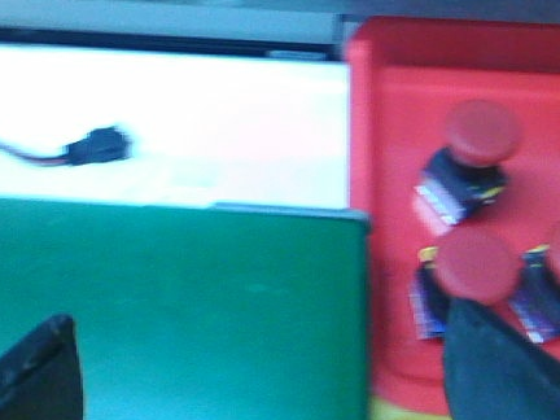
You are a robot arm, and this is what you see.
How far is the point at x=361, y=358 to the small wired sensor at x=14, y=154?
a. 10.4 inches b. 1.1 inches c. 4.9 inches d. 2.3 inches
a.
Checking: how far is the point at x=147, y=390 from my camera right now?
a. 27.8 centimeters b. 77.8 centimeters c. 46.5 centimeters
a.
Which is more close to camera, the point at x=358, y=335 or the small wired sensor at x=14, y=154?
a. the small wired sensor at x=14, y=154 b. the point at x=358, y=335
b.
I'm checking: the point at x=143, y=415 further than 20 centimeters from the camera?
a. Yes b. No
a.
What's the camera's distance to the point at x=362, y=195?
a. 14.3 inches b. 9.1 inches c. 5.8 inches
a.
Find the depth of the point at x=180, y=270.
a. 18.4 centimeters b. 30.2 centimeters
b.
